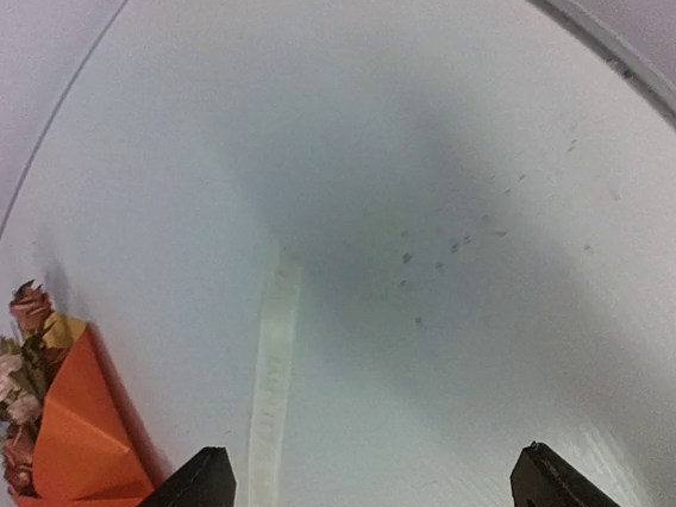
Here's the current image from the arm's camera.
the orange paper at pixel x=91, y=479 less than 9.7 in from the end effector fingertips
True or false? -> False.
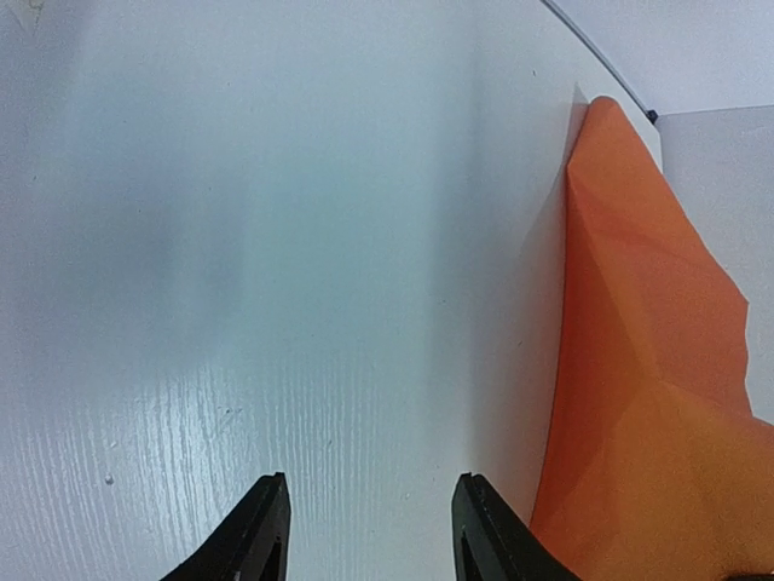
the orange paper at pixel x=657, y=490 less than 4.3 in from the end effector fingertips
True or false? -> False.
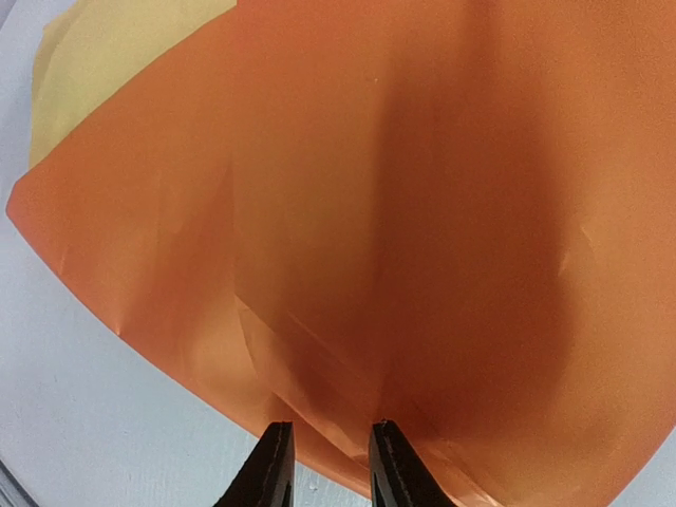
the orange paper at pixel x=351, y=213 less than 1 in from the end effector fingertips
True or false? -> False.
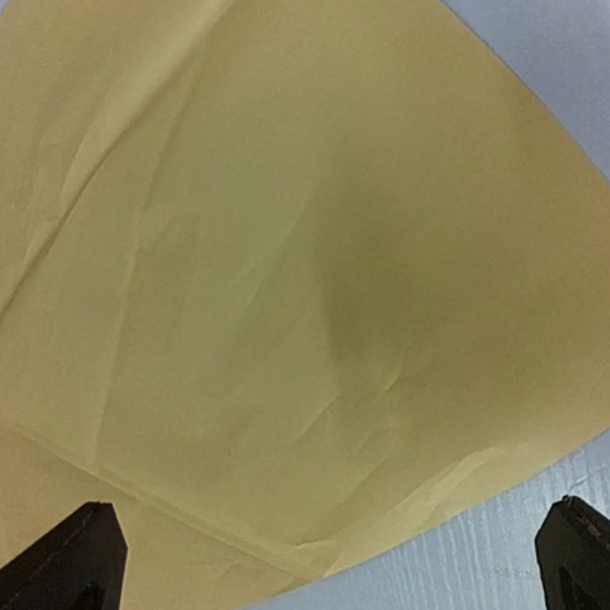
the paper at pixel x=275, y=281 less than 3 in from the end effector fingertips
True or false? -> False.
